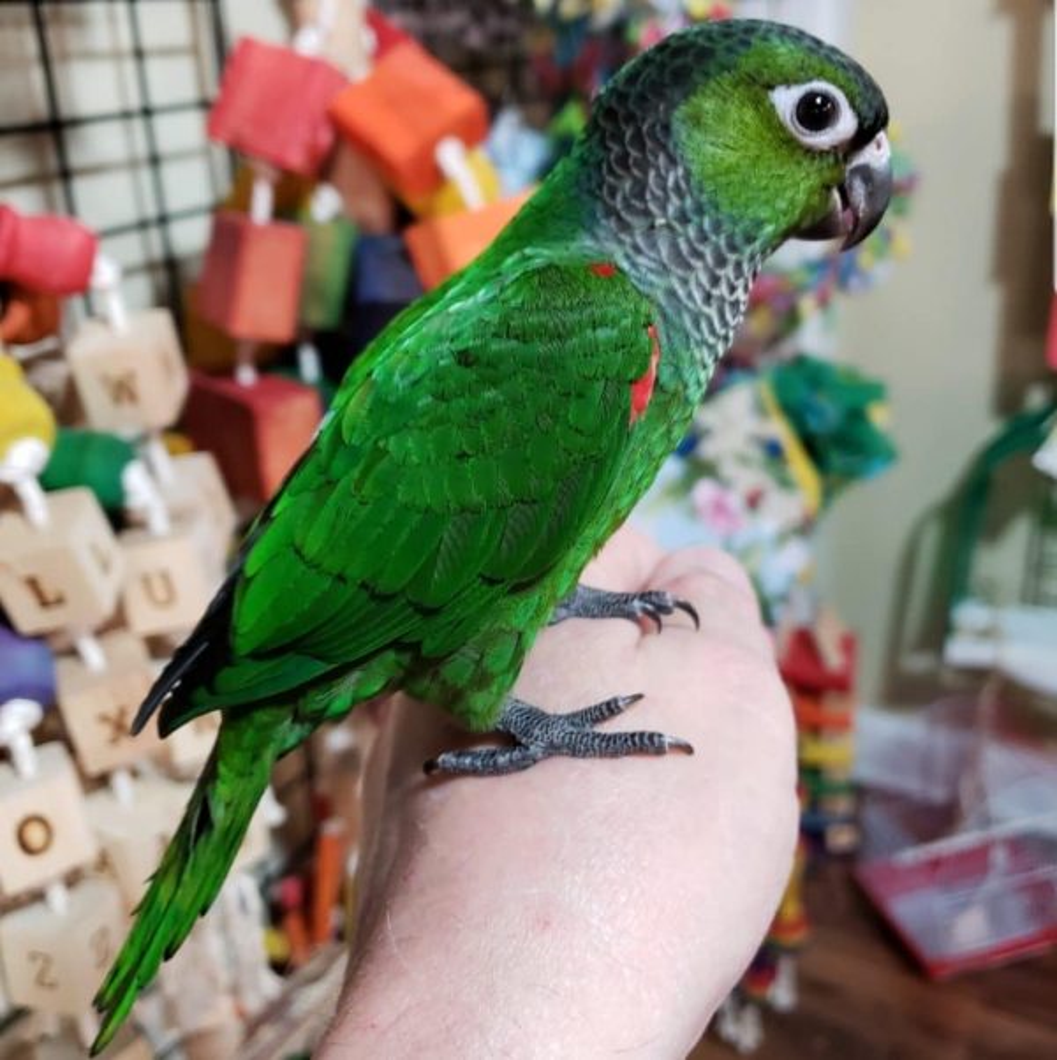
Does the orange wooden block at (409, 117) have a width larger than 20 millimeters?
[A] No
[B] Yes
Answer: B
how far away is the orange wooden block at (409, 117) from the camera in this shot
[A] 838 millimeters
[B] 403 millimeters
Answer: B
